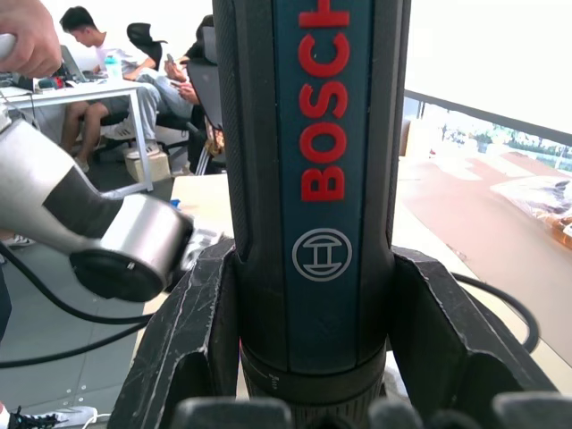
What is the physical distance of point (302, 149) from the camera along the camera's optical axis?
0.202 feet

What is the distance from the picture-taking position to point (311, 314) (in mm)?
73

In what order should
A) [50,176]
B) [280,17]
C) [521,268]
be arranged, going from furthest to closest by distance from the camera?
[521,268] > [50,176] > [280,17]

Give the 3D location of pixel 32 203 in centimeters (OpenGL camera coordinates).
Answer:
(-16.4, 0.5, -22.4)

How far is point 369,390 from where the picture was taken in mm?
86

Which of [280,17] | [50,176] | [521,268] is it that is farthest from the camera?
[521,268]

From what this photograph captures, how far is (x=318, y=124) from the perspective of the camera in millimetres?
61

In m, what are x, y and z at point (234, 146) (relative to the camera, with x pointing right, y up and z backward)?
(-0.010, 0.012, -0.065)

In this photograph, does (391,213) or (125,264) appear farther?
(125,264)

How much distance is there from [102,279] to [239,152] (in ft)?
0.772

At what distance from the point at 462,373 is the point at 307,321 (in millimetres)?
30

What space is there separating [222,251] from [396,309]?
43 millimetres

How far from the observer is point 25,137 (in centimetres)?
22.6

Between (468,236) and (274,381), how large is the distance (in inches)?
19.79

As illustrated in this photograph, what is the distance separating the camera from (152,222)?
0.262 meters

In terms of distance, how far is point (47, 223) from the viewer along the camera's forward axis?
23.3 cm

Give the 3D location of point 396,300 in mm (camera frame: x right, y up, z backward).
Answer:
(26, -21, -81)

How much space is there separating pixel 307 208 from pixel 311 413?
5.2cm

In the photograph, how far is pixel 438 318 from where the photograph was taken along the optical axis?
62 millimetres

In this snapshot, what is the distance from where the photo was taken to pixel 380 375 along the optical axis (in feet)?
0.291

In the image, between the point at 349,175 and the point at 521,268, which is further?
the point at 521,268

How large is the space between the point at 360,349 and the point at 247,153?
0.051 metres

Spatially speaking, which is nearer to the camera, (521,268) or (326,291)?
(326,291)
